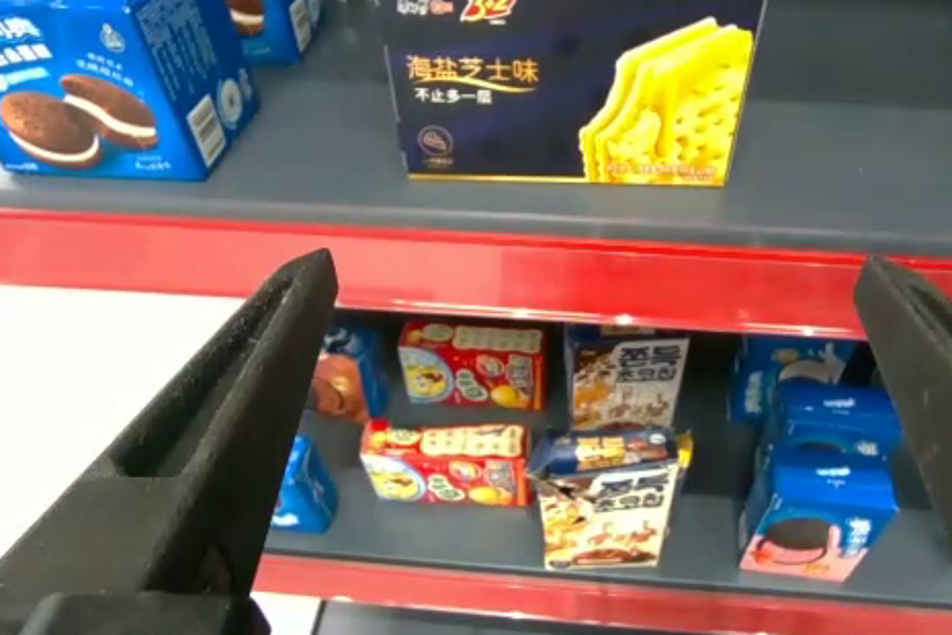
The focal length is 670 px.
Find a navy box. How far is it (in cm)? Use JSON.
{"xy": [572, 41], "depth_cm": 27.9}
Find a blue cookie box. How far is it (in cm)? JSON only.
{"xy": [39, 11], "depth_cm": 27.3}
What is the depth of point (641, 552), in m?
0.583
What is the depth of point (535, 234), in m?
0.309
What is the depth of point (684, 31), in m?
0.273
